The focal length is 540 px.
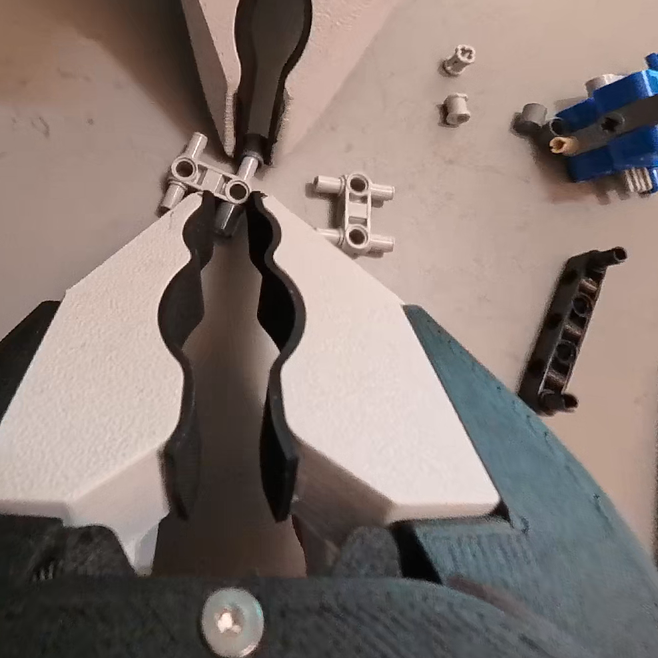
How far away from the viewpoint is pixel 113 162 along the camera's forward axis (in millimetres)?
139

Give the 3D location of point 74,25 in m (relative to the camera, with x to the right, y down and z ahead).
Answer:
(-0.077, -0.092, 0.138)

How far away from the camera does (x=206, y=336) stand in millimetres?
143

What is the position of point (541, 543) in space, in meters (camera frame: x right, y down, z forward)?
(0.022, 0.022, 0.070)

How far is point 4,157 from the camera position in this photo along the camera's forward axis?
0.13m

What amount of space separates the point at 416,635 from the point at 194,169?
0.400ft

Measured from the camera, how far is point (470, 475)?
75 mm

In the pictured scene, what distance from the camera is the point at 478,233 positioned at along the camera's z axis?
17.8cm

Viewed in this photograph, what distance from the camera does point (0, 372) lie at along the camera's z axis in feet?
0.24

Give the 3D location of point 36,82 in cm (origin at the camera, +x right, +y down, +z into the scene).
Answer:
(-8.5, -7.2, 13.3)

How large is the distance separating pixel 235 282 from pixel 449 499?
0.303 feet

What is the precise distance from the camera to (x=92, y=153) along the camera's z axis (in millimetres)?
137

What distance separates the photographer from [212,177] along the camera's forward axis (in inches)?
5.63

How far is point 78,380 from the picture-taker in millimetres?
75
